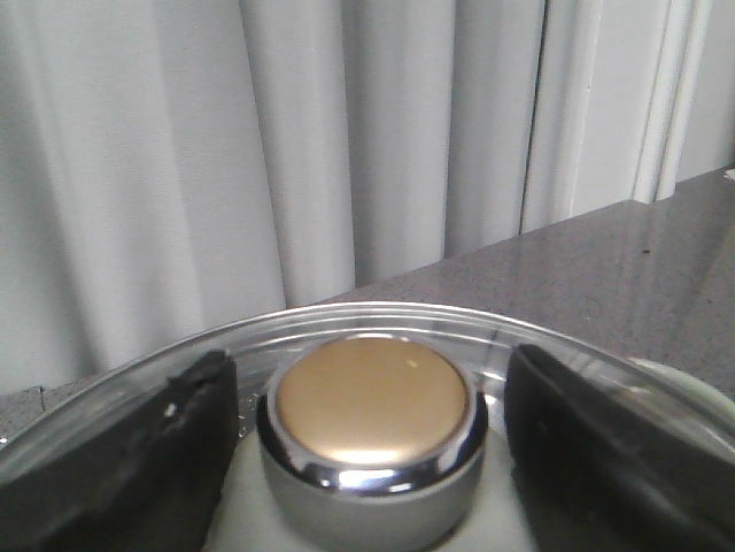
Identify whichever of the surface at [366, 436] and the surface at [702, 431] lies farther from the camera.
the surface at [702, 431]
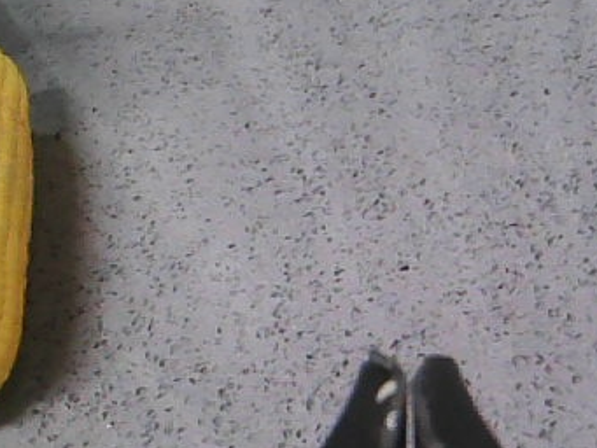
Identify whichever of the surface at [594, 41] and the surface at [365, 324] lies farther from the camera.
the surface at [594, 41]
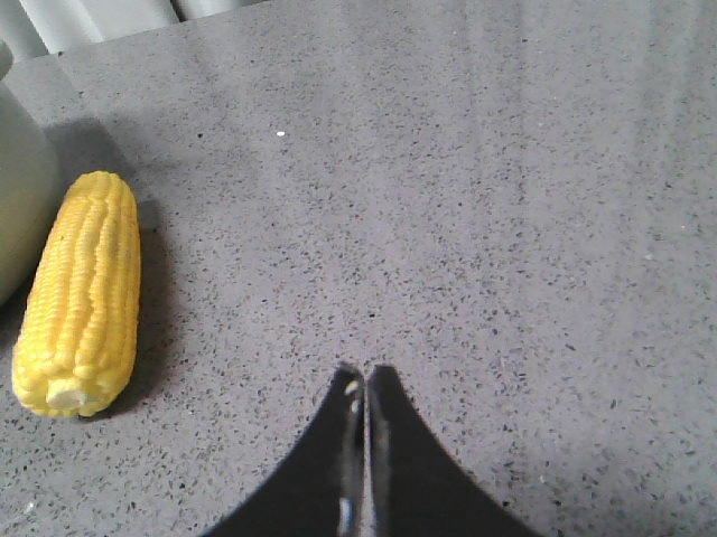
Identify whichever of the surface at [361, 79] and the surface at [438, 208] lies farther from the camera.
the surface at [361, 79]
